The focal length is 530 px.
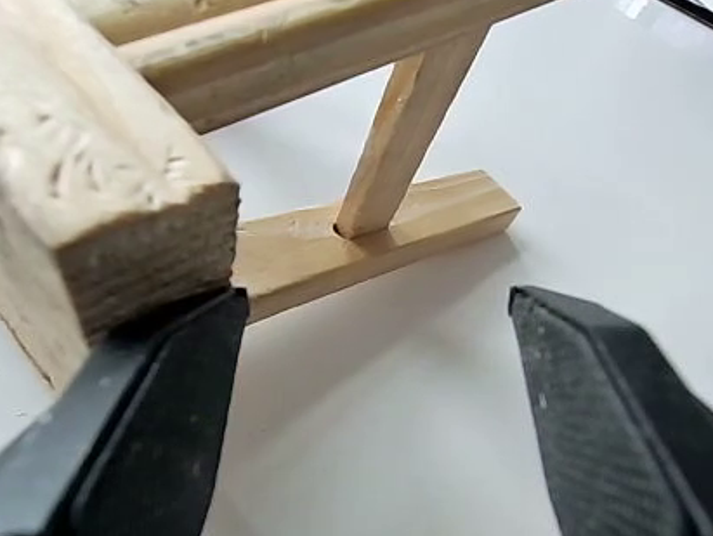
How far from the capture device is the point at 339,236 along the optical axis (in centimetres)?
21.4

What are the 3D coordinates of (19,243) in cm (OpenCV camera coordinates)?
(-4.3, -0.3, 7.2)

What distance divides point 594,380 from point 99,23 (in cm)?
9.6

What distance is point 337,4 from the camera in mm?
100

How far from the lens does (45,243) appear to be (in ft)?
0.207

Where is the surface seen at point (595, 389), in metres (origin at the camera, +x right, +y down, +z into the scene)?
(0.031, 0.016, 0.066)

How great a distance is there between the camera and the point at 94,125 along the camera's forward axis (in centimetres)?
7.3

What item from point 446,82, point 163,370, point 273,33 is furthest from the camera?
point 446,82

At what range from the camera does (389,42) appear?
4.27 inches

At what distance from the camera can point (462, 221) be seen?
24.1 centimetres

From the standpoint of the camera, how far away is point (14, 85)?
0.245ft

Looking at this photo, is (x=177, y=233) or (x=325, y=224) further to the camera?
(x=325, y=224)

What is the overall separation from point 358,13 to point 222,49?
0.089 ft

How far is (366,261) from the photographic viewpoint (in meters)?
0.212

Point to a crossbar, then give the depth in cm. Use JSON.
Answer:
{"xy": [401, 134], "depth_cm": 16.5}

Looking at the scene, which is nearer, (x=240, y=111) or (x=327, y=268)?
(x=240, y=111)

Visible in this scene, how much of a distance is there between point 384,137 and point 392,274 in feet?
0.292
